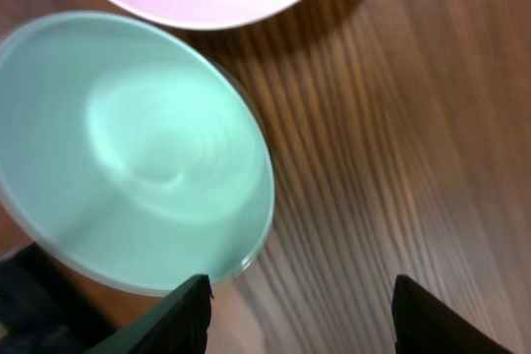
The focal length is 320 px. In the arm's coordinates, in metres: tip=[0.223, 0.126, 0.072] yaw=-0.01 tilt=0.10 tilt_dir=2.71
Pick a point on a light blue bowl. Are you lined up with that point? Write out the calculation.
Light blue bowl: pixel (131, 168)
Going straight down, the gripper lands at: (316, 178)
Offset right in the image ≈ -0.104 m
Offset up in the image ≈ 0.002 m
Image right, in the arm's axes = (cos(yaw), sin(yaw)) = (cos(-0.01), sin(-0.01)) = (1.000, -0.010)
Image up, in the arm's axes = (-sin(yaw), cos(yaw)) = (0.010, 1.000)
Move = offset right * image right + offset up * image up = -0.104 * (1.000, -0.010) + 0.002 * (0.010, 1.000) = (-0.104, 0.003) m
Goal = tip + move = (0.223, 0.126) + (-0.104, 0.003) = (0.119, 0.129) m
Length of the move = sqrt((-0.104)^2 + 0.003^2) = 0.104 m
Lined up (within 0.02 m)? 0.104 >= 0.02, so no
